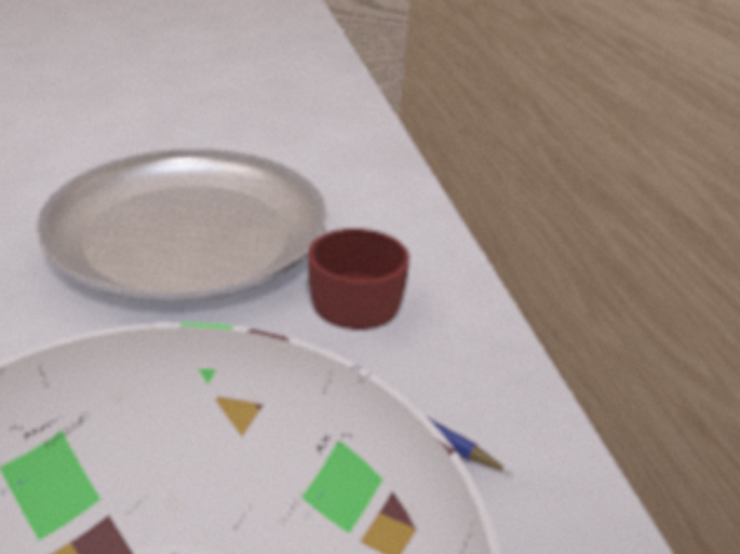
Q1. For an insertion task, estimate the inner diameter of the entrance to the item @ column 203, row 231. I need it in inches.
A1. 8.1

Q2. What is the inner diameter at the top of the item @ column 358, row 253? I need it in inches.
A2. 2.3

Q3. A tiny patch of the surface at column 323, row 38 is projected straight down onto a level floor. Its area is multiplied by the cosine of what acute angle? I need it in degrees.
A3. 0

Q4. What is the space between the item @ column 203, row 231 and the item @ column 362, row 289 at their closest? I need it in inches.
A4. 0.3

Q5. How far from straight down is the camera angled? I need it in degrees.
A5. 56

